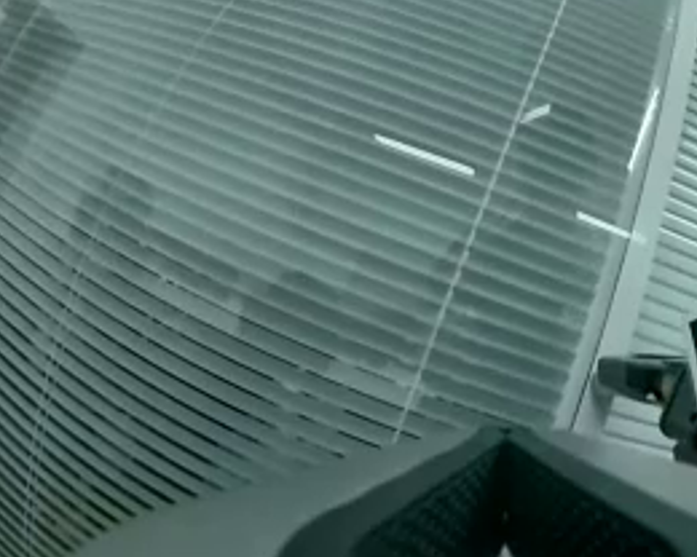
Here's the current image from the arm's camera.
- Depth reading at pixel [566, 263], in millimeters? Roughly is fine. Answer in a sentence.
- The distance from the camera to pixel [566, 263] is 369mm.
- Depth reading at pixel [272, 250], in millimeters? Roughly is fine. Answer in a sentence.
- The distance from the camera to pixel [272, 250] is 438mm.
- Depth reading at pixel [151, 215], in millimeters? Roughly is fine. Answer in a sentence.
- The distance from the camera to pixel [151, 215] is 474mm.
- Depth reading at pixel [465, 196], in millimeters? Roughly is fine. Answer in a sentence.
- The distance from the camera to pixel [465, 196] is 400mm.
- Depth reading at pixel [312, 432], in millimeters? Roughly is fine. Answer in a sentence.
- The distance from the camera to pixel [312, 432] is 410mm.
